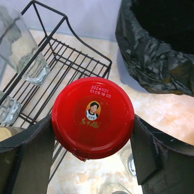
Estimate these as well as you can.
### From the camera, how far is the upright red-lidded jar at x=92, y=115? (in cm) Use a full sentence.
The upright red-lidded jar at x=92, y=115 lies at roughly 12.2 cm from the camera.

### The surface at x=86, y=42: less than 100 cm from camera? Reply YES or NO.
YES.

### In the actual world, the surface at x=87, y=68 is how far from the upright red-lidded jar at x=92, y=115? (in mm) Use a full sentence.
As the crow flies, the surface at x=87, y=68 to the upright red-lidded jar at x=92, y=115 is 436 mm.

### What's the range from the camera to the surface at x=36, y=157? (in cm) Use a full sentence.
The depth of the surface at x=36, y=157 is 9.0 cm.

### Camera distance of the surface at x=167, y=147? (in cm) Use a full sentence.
The camera sees the surface at x=167, y=147 at a depth of 7.0 cm.

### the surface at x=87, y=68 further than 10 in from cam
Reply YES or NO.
YES.

